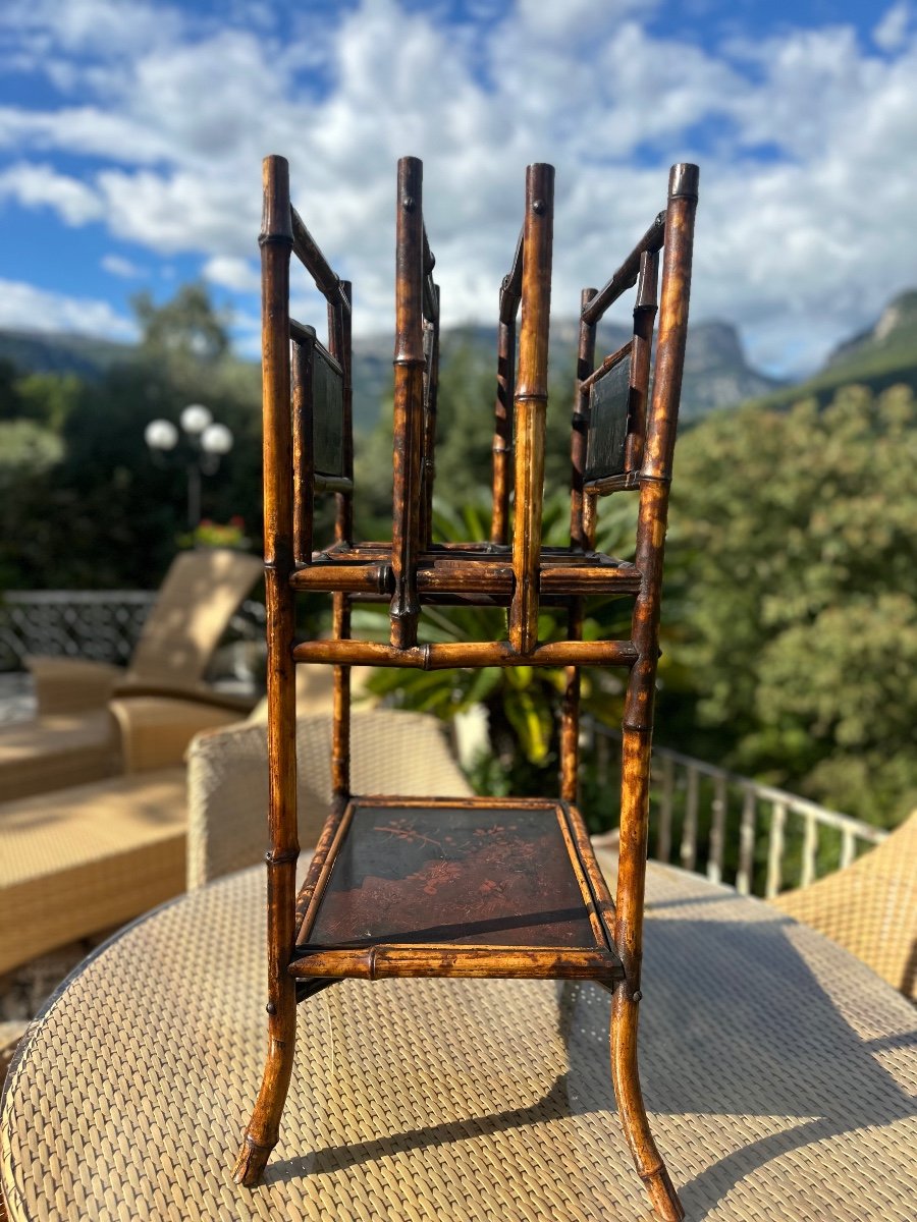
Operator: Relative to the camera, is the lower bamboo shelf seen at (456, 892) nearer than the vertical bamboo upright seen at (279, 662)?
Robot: No.
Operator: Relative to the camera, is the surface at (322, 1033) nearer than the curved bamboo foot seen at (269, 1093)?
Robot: No.
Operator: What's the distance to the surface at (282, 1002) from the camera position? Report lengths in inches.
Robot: 31.0 in.
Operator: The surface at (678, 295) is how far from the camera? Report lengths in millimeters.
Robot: 729 mm.
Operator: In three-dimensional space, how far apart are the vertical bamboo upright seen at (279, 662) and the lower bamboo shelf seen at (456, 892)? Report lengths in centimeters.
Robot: 29.6 cm.
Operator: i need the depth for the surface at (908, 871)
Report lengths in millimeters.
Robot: 1202 mm.
